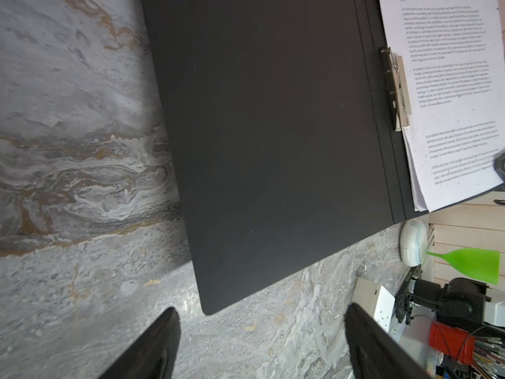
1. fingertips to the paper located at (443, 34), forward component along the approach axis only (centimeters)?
~26.5 cm
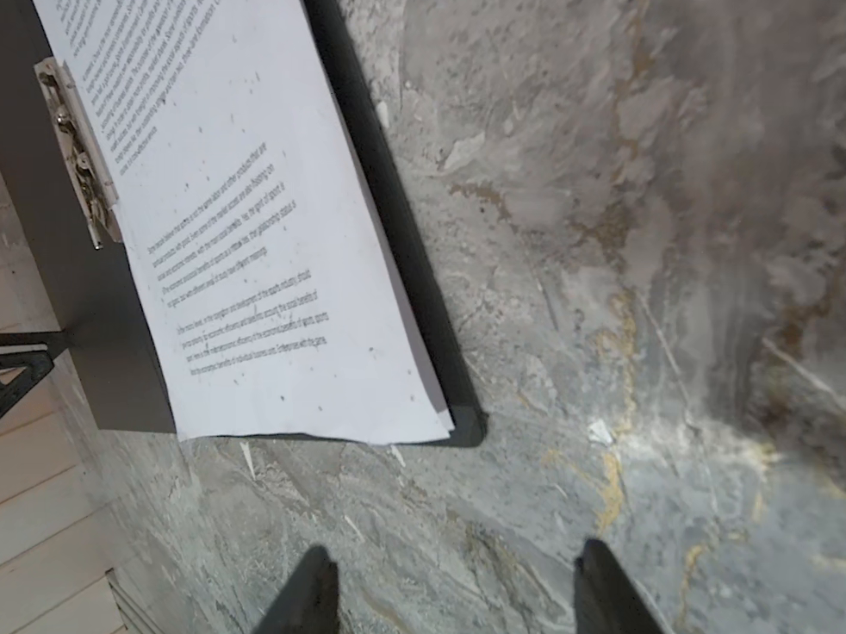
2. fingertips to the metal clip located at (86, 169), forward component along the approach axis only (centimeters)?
~23.2 cm
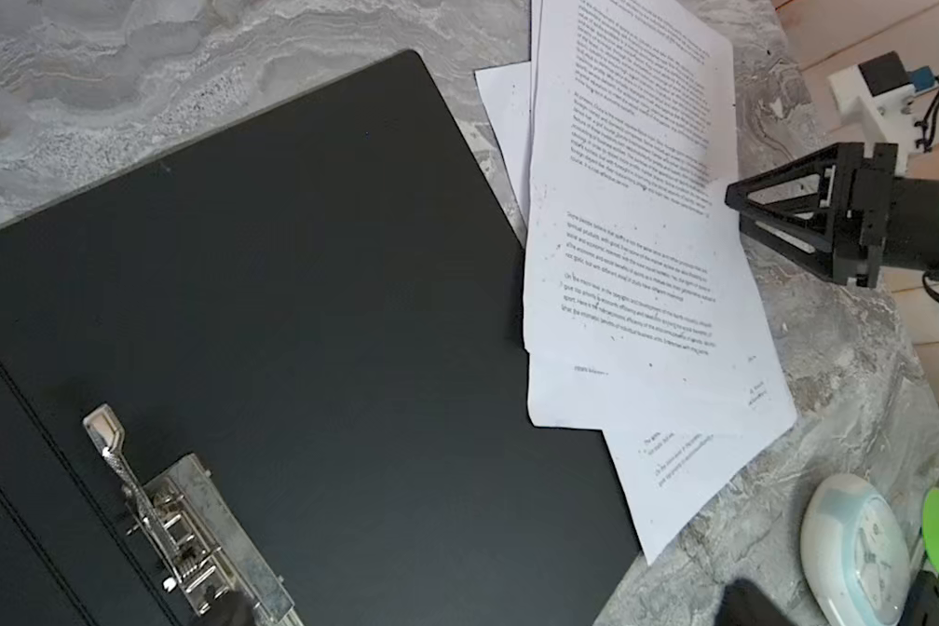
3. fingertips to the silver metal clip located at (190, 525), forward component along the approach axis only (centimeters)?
~11.2 cm
